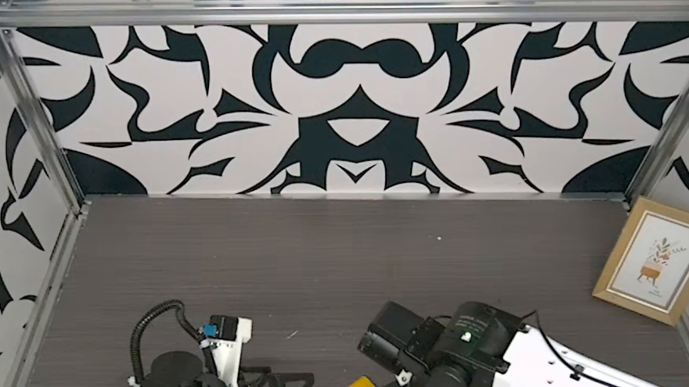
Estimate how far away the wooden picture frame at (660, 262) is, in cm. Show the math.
Edge pixels: (635, 314), (684, 210)
Actual span ≈ 19.8 cm
Span in the image = √((684 − 635)² + (314 − 210)²) = 115 px
Focal length ≈ 590 px
Depth = focal length × actual span / span in the image = 590 × 19.8 / 115 = 101.6 cm
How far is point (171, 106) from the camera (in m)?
1.104
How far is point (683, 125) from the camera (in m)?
1.101
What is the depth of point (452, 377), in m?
0.520
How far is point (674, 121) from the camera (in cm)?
110.7
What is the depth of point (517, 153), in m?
1.199
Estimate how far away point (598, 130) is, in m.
1.148
